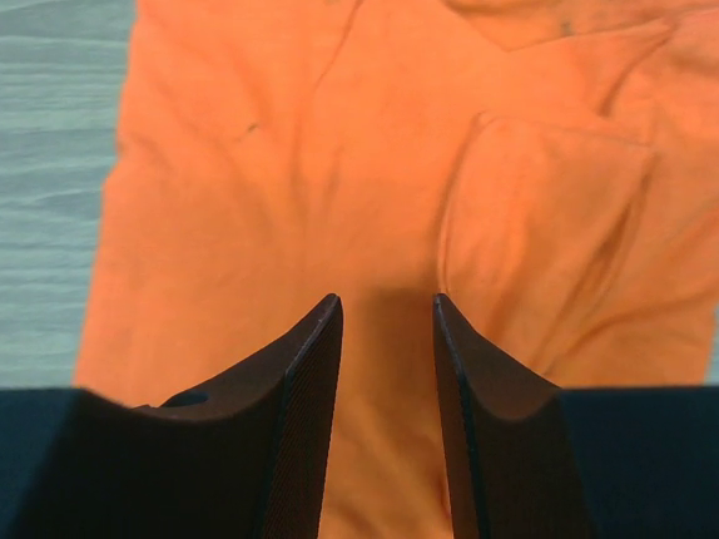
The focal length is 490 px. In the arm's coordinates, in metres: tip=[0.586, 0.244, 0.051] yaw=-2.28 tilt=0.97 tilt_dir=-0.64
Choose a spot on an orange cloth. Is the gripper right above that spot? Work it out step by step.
Orange cloth: at (535, 130)
Spot straight below the gripper: (393, 303)
Error right in the picture: about 0.051 m
Error up in the picture: about 0.059 m
Picture right, in the arm's axes = (cos(yaw), sin(yaw)) = (cos(-2.28), sin(-2.28)) = (-0.651, -0.759)
Picture up, in the arm's axes = (-sin(yaw), cos(yaw)) = (0.759, -0.651)
Move = error right * picture right + error up * picture up = 0.051 * (-0.651, -0.759) + 0.059 * (0.759, -0.651) = (0.012, -0.077) m
New position = tip + move = (0.586, 0.244) + (0.012, -0.077) = (0.598, 0.167) m
Distance to move = sqrt(0.012^2 + (-0.077)^2) = 0.078 m
Lined up (within 0.02 m)? 0.078 >= 0.02, so no
